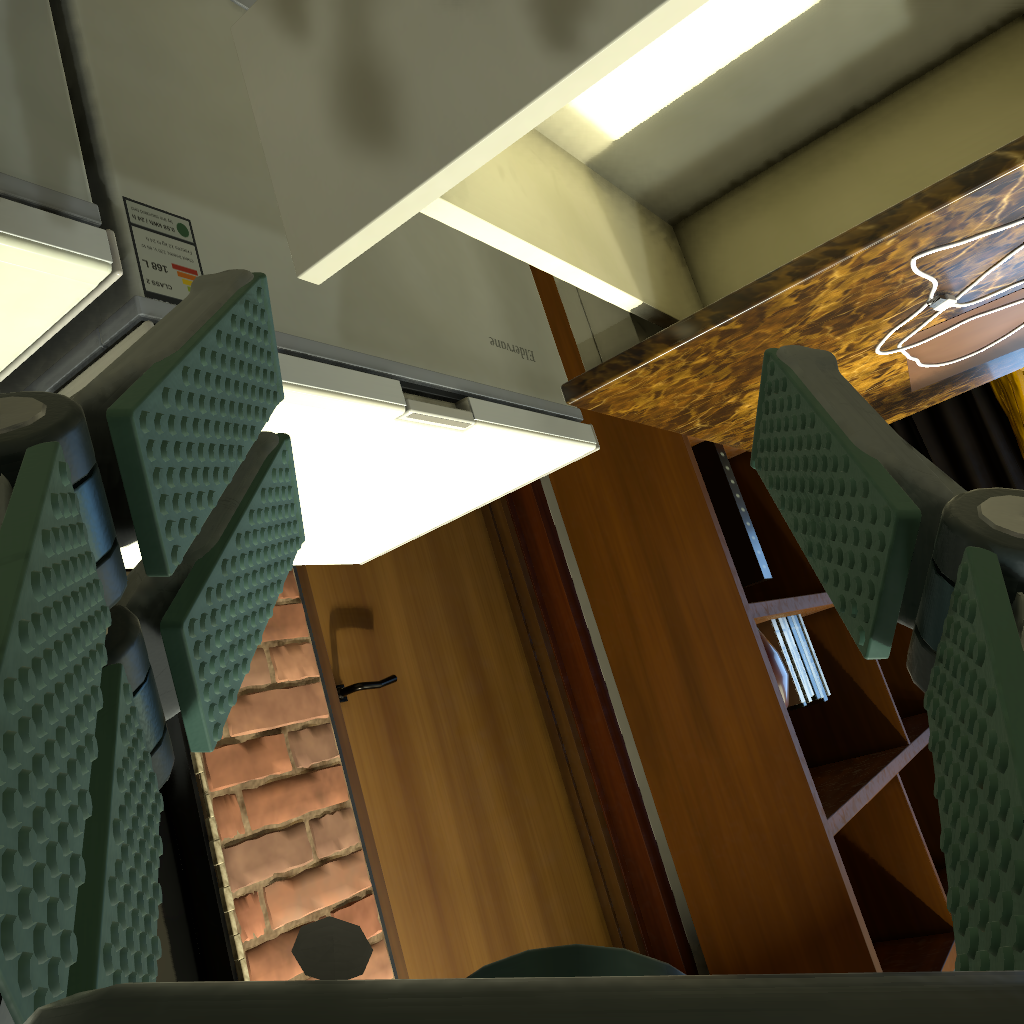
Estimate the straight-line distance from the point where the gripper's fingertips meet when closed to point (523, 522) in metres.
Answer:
2.36

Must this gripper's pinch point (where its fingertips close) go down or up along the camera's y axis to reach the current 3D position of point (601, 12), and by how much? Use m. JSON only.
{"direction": "up", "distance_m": 0.220}

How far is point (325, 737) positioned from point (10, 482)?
1631mm

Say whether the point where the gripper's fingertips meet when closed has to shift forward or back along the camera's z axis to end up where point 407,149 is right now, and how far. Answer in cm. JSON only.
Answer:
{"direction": "forward", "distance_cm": 31.4}

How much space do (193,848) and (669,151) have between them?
122.0 cm

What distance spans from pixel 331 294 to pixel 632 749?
66.08 inches

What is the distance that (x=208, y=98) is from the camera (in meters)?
1.06

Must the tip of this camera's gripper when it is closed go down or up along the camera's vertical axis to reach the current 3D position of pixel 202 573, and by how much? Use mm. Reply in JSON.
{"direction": "down", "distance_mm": 21}

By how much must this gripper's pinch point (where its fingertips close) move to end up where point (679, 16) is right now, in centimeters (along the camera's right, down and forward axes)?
(7.4, -21.4, 24.4)

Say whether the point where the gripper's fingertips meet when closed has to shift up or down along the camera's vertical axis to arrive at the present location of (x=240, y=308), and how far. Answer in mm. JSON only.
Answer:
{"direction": "up", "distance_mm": 24}

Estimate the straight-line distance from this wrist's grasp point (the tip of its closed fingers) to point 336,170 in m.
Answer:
0.40

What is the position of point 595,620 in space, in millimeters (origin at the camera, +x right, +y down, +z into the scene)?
(216, 280, 2379)

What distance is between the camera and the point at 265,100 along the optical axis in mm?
553

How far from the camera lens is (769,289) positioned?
0.70 m

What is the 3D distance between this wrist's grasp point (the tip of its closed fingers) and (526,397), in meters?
1.24

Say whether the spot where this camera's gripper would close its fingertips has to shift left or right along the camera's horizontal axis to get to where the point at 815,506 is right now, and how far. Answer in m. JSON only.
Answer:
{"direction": "right", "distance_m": 0.050}

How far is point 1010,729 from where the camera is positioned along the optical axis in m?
0.09

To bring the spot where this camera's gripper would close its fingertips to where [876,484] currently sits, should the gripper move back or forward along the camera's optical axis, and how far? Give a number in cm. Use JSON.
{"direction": "back", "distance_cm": 4.1}

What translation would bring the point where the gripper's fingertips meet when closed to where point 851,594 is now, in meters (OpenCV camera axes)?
(0.051, 0.024, -0.031)

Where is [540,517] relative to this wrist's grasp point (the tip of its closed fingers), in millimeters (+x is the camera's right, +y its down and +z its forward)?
(75, 27, 2330)
